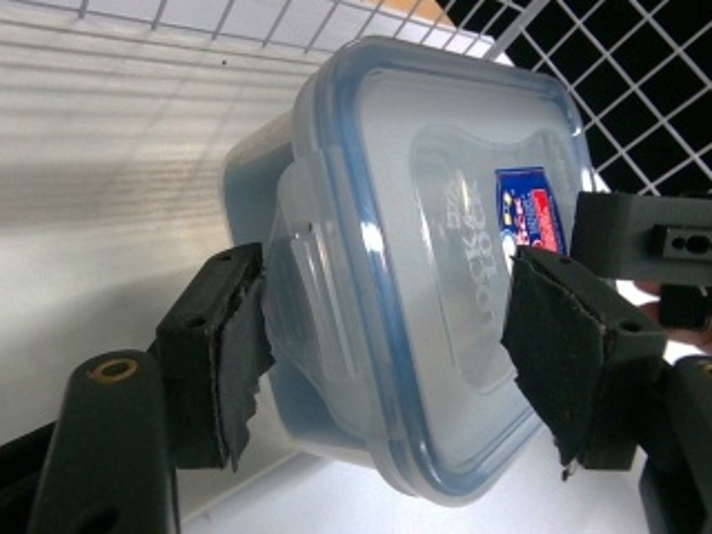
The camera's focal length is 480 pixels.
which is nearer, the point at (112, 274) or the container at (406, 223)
The container at (406, 223).
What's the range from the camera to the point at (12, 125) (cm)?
Around 12.2 cm.
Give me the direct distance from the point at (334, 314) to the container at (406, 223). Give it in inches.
Close to 0.8 in.
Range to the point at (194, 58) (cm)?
Maybe 17.9 cm.
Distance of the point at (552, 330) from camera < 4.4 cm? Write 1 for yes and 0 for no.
0
